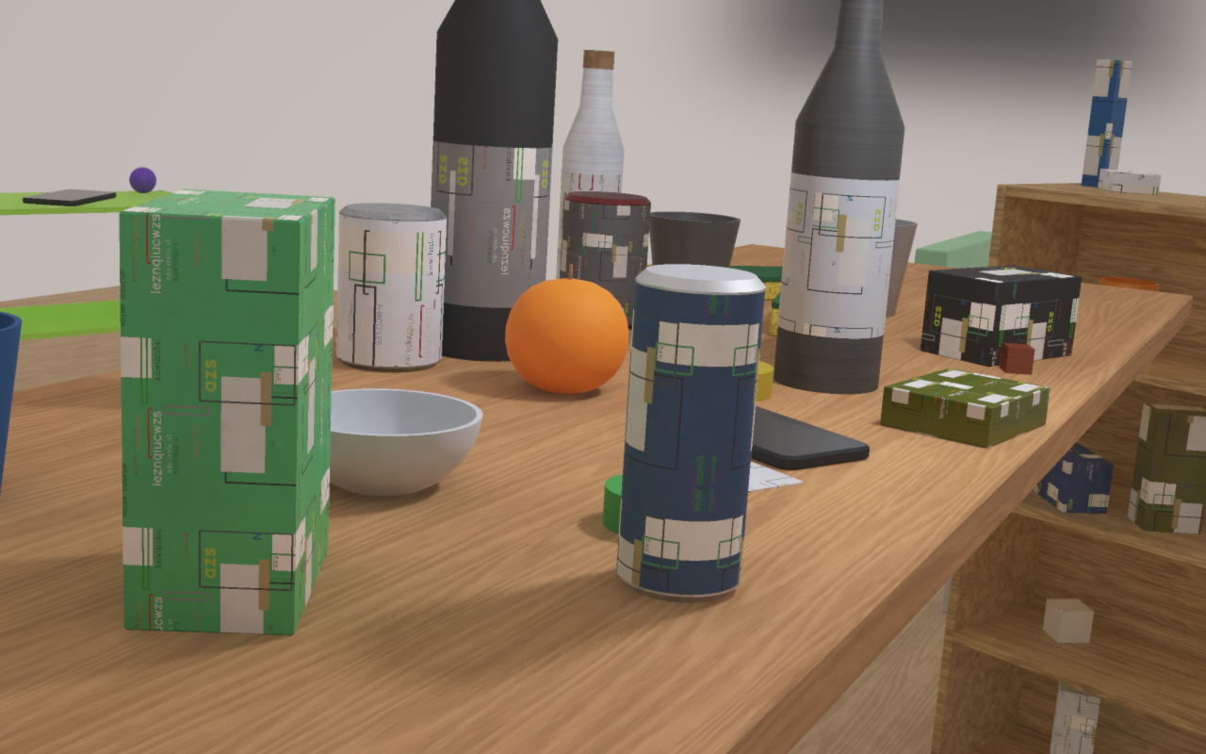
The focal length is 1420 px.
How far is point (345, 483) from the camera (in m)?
0.690
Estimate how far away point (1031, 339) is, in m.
1.162
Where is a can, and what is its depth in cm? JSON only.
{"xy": [689, 431], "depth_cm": 56.5}
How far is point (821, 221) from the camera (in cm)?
97.8
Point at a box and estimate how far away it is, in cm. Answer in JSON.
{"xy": [965, 407], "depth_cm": 87.5}
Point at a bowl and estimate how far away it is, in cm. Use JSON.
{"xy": [398, 453], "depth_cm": 67.2}
